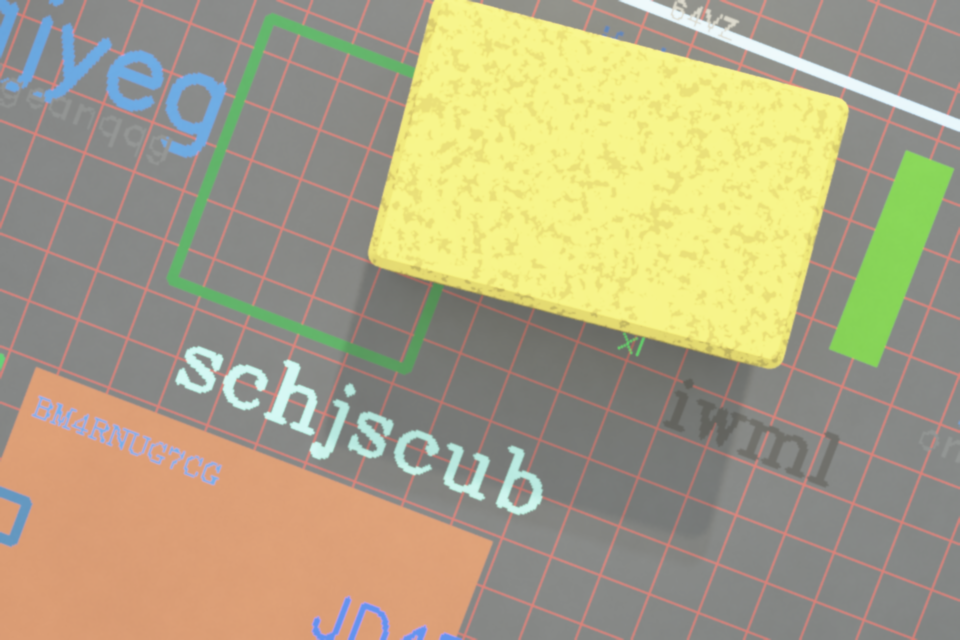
camera to the spot at <463, 86> distance pls
Use centimeters. Roughly is fine.
22 centimetres

For this image, determine the depth of the sponge at <607, 182>. Use centimeters. Roughly is fine.
22 centimetres

What's the camera depth reading for the spot at <575, 261>, in centimeters? Roughly is fine.
22 centimetres

Looking at this photo, what's the depth of the spot at <405, 264>, in centimeters? Roughly is fine.
22 centimetres

i need the depth for the spot at <145, 425>
Use centimeters. Roughly is fine.
26 centimetres

The sponge at <607, 182> and the spot at <481, 19>: distance, in centimeters? Roughly is fine.
4 centimetres

Which sits closer to the camera, the spot at <725, 477> or the spot at <756, 338>, in this frame?
the spot at <756, 338>

